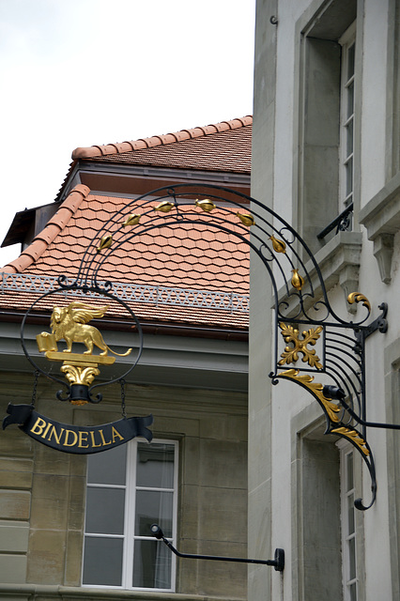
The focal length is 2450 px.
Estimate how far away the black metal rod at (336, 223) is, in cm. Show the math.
Edges: (318, 240), (353, 206)
Actual size ≈ 37.6 cm
Size in the image = sqrt((353 - 318)^2 + (240 - 206)^2) = 49 px
Depth = focal length * actual size / size in the image = 2450 * 37.6 / 49 = 1880.0 cm
